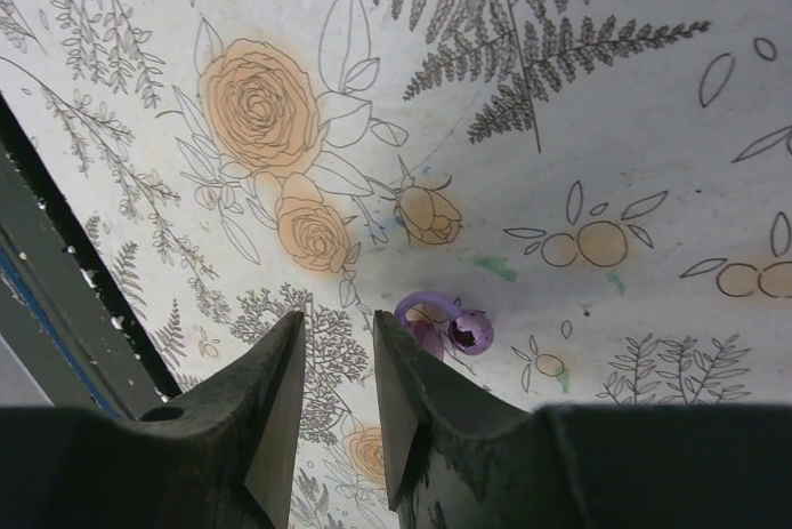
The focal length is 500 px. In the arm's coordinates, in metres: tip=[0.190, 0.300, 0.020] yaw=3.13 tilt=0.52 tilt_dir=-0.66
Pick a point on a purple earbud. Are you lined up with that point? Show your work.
Purple earbud: pixel (469, 329)
Where the gripper would land: (360, 290)
Error right in the picture ≈ 0.037 m
Error up in the picture ≈ -0.002 m
Picture right, in the arm's axes = (cos(yaw), sin(yaw)) = (cos(3.13), sin(3.13)) = (-1.000, 0.012)
Picture up, in the arm's axes = (-sin(yaw), cos(yaw)) = (-0.012, -1.000)
Move = error right × picture right + error up × picture up = 0.037 × (-1.000, 0.012) + (-0.002) × (-0.012, -1.000) = (-0.037, 0.002) m
Goal = tip + move = (0.190, 0.300) + (-0.037, 0.002) = (0.153, 0.302) m
Length of the move = √((-0.037)² + 0.002²) = 0.037 m
Lined up (within 0.02 m)? 0.037 ≥ 0.02, so no
